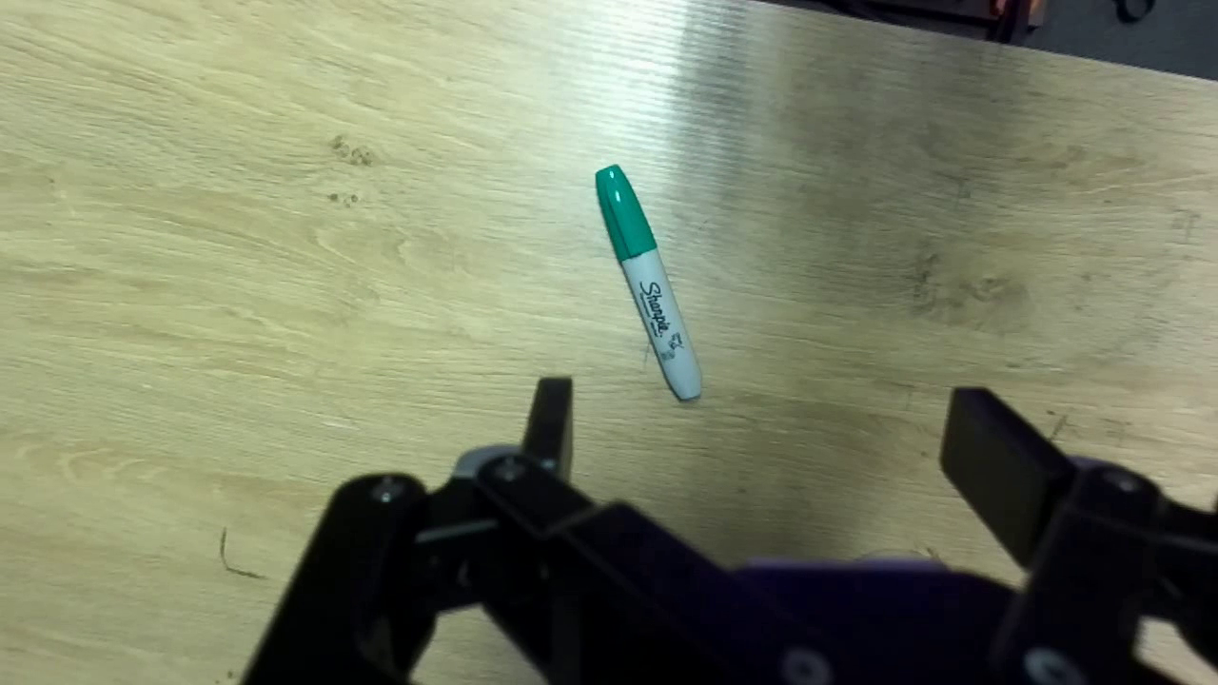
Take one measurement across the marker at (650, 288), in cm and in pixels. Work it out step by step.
Physical span ≈ 13.9 cm
Edges: (605, 168), (692, 398)
Apparent span = √((692 − 605)² + (398 − 168)²) = 246 px
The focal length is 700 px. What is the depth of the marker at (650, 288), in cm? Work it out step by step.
Distance = focal length × physical span / apparent span = 700 × 13.9 / 246 = 39.6 cm
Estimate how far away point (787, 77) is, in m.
0.383
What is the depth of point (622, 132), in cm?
39.3
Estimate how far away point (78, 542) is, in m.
0.450
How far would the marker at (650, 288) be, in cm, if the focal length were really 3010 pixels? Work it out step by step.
Distance = focal length × physical span / apparent span = 3010 × 13.9 / 246 = 170.1 cm
